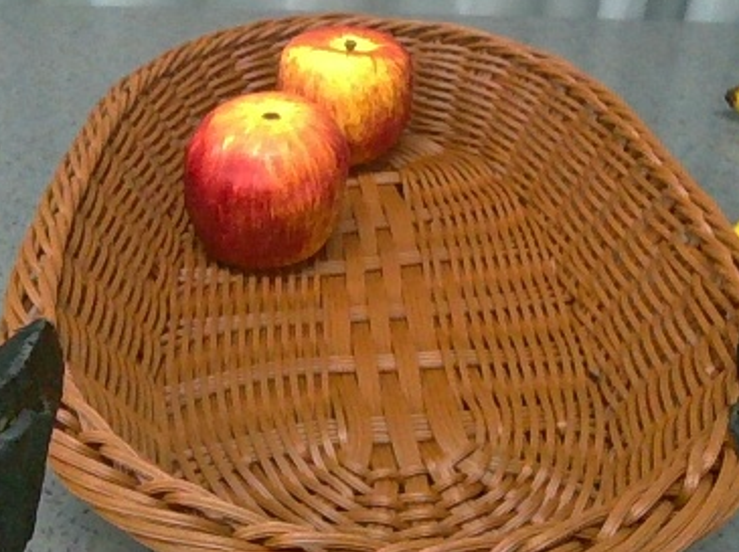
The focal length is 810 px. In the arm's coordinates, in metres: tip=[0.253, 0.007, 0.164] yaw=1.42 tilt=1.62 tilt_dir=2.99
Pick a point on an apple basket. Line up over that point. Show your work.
Apple basket: pixel (446, 425)
Spot straight below the gripper: below the image
Offset right in the image ≈ 0.040 m
Offset up in the image ≈ 0.118 m
Image right, in the arm's axes = (cos(yaw), sin(yaw)) = (cos(1.42), sin(1.42)) = (0.150, 0.989)
Image up, in the arm's axes = (-sin(yaw), cos(yaw)) = (-0.989, 0.150)
Move = offset right * image right + offset up * image up = 0.040 * (0.150, 0.989) + 0.118 * (-0.989, 0.150) = (-0.111, 0.057) m
New position = tip + move = (0.253, 0.007) + (-0.111, 0.057) = (0.142, 0.064) m
Distance to move = sqrt((-0.111)^2 + 0.057^2) = 0.125 m
Lined up before moving (within 0.02 m)? 0.125 >= 0.02, so no
